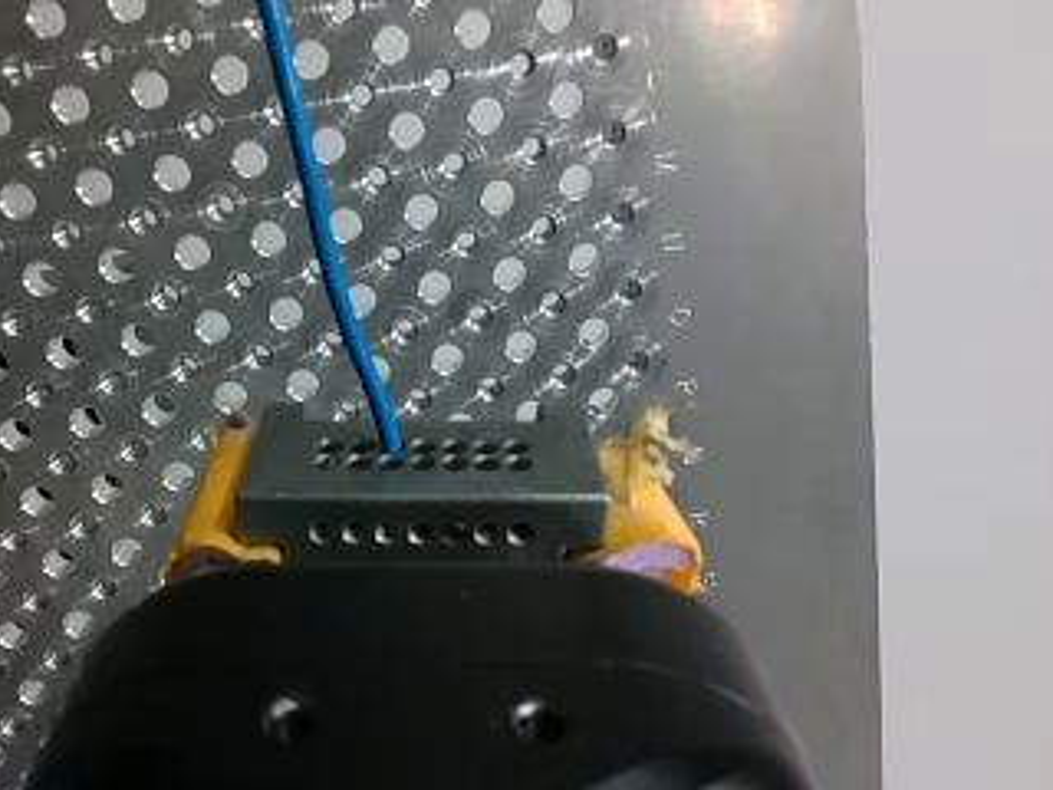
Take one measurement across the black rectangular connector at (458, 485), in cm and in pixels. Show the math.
Real size ≈ 4.1 cm
Opposite edges: (241, 485), (600, 485)
Size in the image = 600 - 241 = 359 px
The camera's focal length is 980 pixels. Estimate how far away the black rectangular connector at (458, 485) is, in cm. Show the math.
Distance from the camera = focal length × real size / size in the image = 980 × 4.1 / 359 = 11.2 cm
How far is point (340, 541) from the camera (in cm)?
11.5
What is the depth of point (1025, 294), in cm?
26.8
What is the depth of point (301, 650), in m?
0.077
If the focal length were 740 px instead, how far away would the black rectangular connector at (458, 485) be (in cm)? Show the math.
Distance from the camera = focal length × real size / size in the image = 740 × 4.1 / 359 = 8.5 cm
